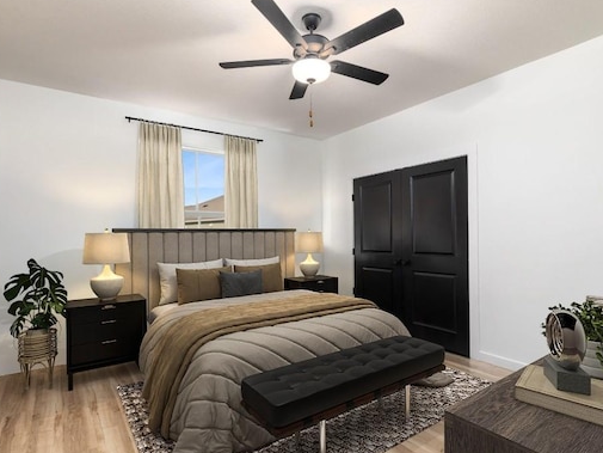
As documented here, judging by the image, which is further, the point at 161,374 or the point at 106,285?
the point at 106,285

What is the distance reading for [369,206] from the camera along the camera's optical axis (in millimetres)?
4832

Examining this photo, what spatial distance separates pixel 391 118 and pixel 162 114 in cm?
289

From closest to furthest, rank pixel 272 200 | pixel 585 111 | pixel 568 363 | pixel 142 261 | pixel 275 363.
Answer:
pixel 568 363
pixel 275 363
pixel 585 111
pixel 142 261
pixel 272 200

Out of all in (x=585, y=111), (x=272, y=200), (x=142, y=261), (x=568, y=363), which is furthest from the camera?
(x=272, y=200)

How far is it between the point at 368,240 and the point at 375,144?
4.38ft

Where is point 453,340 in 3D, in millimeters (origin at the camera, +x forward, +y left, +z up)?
(3844, -1680, -1266)

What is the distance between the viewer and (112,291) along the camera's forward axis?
10.5ft

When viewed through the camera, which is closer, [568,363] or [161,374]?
[568,363]

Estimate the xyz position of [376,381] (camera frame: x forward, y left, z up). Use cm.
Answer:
(210, -46, -96)

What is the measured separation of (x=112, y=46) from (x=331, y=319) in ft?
9.31

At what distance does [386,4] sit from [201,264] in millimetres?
2963

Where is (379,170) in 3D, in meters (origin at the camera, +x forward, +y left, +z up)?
(4.71, -1.04, 0.76)

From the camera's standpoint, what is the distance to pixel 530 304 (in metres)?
3.27

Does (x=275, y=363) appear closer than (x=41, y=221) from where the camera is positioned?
Yes

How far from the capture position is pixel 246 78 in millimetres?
3364

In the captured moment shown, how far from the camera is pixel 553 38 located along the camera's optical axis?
2.90m

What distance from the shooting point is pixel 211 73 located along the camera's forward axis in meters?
3.27

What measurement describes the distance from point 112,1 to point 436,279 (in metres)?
3.92

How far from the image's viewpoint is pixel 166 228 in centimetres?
390

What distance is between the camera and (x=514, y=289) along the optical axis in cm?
339

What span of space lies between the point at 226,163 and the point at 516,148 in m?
3.30

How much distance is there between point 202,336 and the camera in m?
2.25
